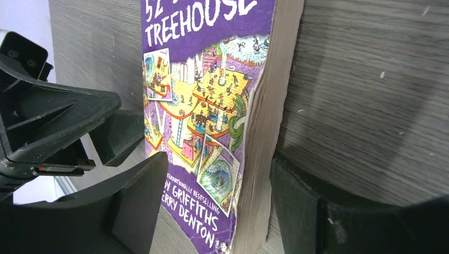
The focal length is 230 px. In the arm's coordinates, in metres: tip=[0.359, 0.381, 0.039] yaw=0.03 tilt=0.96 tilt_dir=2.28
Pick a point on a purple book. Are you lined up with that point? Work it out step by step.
Purple book: at (206, 35)
Spot straight below the gripper: (217, 157)
Offset right in the image: about -0.002 m
Offset up in the image: about 0.075 m
Image right, in the arm's axes = (cos(yaw), sin(yaw)) = (cos(0.03), sin(0.03)) = (1.000, 0.030)
Image up, in the arm's axes = (-sin(yaw), cos(yaw)) = (-0.030, 1.000)
Move = offset right * image right + offset up * image up = -0.002 * (1.000, 0.030) + 0.075 * (-0.030, 1.000) = (-0.004, 0.075) m
Goal = tip + move = (0.359, 0.381) + (-0.004, 0.075) = (0.355, 0.456) m
Distance to move = sqrt((-0.004)^2 + 0.075^2) = 0.075 m
Lined up (within 0.02 m)? 0.075 >= 0.02, so no
